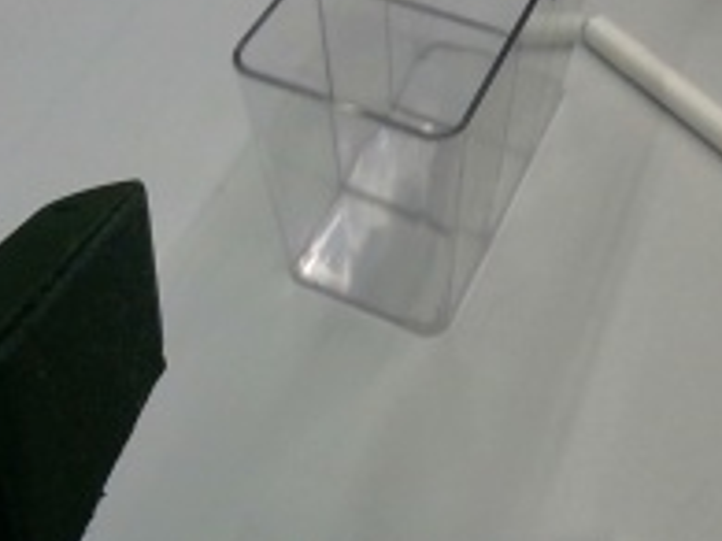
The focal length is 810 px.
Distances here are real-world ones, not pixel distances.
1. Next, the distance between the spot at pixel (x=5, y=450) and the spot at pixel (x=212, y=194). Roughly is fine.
9 inches
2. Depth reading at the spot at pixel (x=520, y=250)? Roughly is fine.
11 inches
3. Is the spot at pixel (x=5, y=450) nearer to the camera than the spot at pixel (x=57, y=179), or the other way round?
The spot at pixel (x=5, y=450)
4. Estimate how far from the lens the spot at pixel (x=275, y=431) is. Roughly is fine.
10 inches
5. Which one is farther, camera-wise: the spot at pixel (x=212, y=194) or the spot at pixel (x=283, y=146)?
The spot at pixel (x=212, y=194)
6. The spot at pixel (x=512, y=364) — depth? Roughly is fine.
10 inches
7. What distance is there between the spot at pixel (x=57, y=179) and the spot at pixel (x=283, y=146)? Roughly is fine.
5 inches
